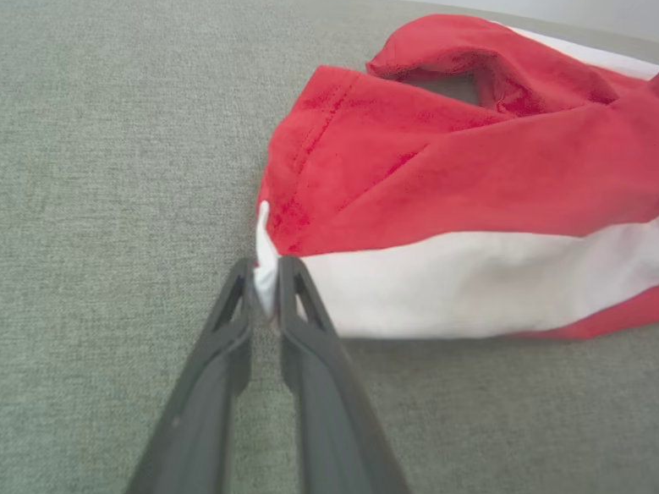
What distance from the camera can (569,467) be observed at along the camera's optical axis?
0.492ft

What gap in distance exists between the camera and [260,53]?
24.9cm

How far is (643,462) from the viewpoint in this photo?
0.159 meters

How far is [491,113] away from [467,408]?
0.141 metres

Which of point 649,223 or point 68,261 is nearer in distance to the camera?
point 68,261

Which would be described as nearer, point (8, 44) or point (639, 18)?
point (8, 44)

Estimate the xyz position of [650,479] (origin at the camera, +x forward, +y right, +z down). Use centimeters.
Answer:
(15.6, 11.4, 8.3)

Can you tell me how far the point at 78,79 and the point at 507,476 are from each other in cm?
25.1

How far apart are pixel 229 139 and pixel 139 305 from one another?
0.304 feet

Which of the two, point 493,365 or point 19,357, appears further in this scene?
point 493,365

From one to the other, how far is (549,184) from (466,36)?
0.113 meters

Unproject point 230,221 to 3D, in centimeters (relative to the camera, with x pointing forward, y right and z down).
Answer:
(16.2, -3.9, -1.0)

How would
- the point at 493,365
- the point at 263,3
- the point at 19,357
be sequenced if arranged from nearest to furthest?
1. the point at 19,357
2. the point at 493,365
3. the point at 263,3

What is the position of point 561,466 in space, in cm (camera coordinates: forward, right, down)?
(14.9, 7.9, 7.6)

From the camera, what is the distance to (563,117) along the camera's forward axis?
0.673 ft

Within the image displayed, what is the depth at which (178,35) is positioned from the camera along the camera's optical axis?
246 mm

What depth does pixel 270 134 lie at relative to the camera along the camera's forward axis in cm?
19.9

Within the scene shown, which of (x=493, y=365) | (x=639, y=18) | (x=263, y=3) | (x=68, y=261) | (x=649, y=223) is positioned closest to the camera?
(x=68, y=261)

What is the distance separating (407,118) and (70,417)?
186 mm

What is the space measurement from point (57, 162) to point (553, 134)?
217 millimetres

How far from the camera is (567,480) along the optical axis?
0.147m

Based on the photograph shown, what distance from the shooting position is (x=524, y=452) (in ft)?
0.486

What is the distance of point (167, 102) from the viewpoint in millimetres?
196
